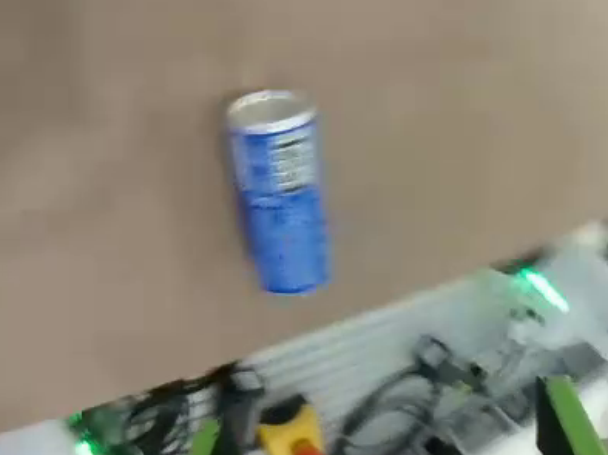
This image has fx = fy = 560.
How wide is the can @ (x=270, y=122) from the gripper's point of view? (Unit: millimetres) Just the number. 51
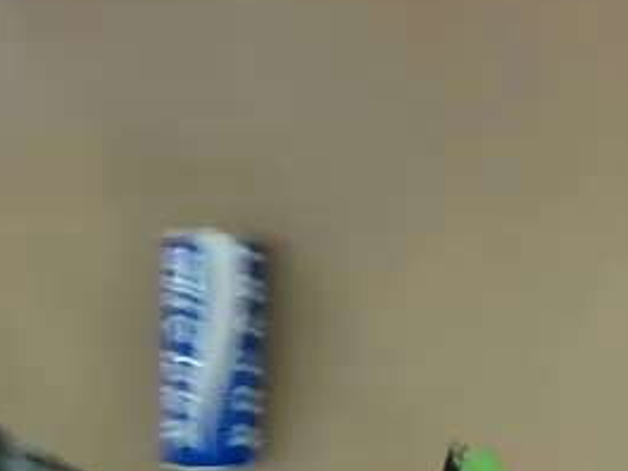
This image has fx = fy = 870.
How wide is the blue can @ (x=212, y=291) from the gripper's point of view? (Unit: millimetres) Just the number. 56
